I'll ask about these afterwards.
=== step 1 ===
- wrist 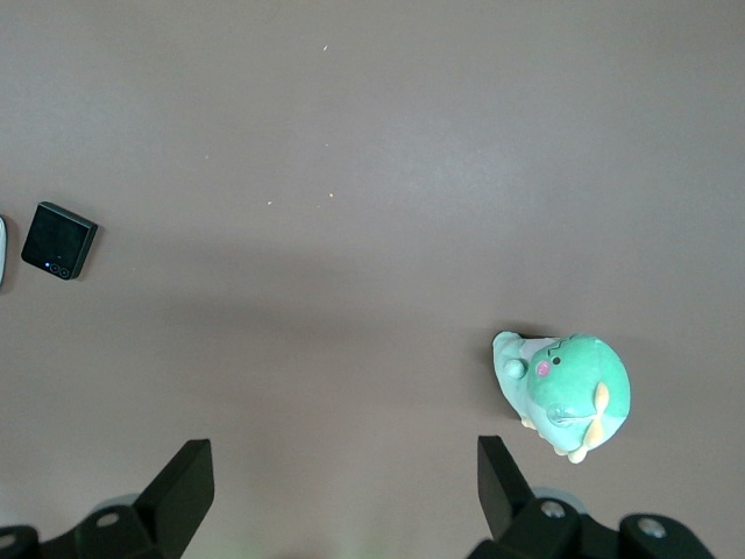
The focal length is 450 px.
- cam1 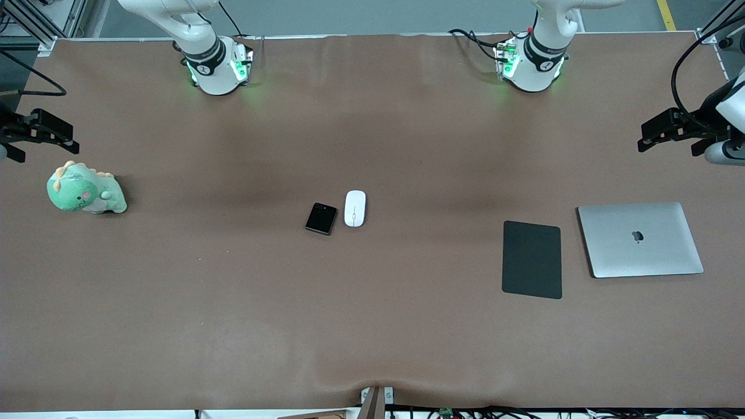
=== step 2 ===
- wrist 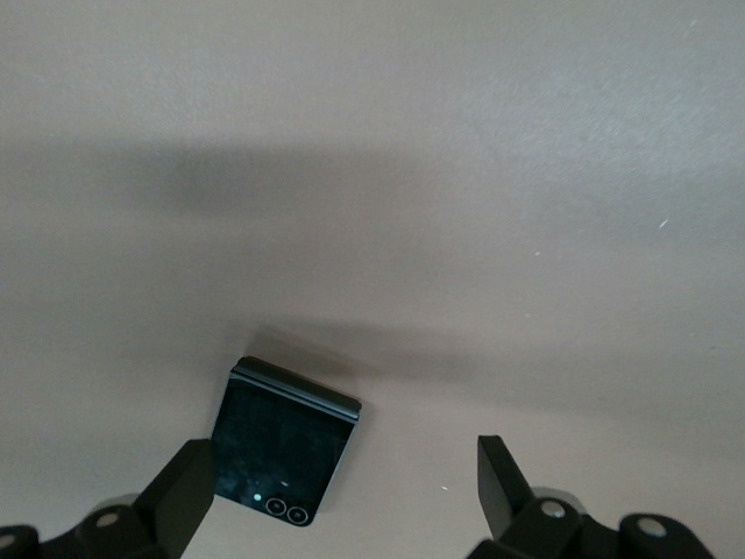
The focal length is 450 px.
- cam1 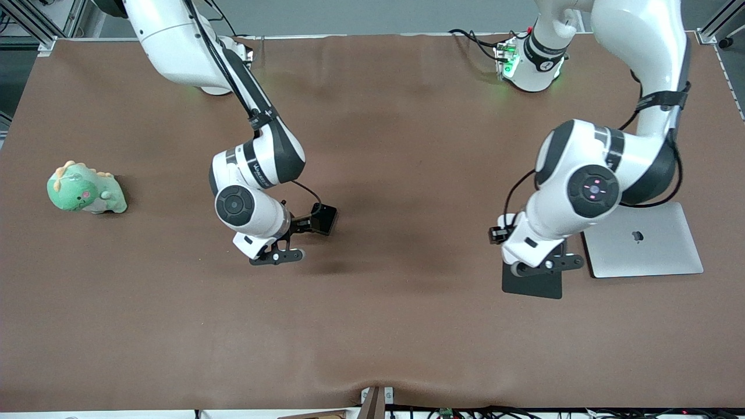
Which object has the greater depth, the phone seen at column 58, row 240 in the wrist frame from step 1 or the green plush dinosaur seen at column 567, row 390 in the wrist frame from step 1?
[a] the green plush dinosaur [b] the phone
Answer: [b] the phone
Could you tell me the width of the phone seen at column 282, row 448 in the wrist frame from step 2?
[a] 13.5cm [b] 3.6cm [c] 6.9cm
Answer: [c] 6.9cm
